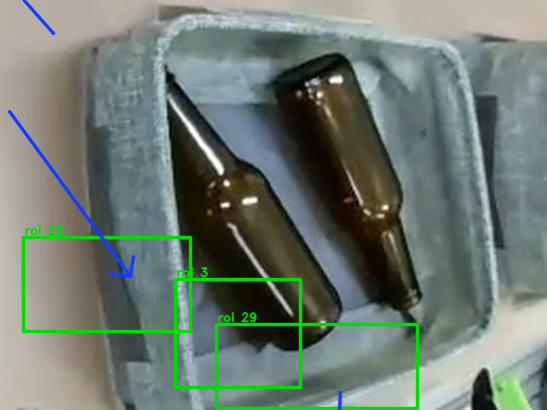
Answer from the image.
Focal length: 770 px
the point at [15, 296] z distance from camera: 0.40 metres
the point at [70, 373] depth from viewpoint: 0.42 metres
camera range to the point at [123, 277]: 0.40 metres
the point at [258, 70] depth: 0.51 metres
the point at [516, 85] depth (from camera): 0.59 metres
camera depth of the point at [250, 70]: 0.50 metres
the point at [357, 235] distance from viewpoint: 0.53 metres
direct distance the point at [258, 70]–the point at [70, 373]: 0.23 metres
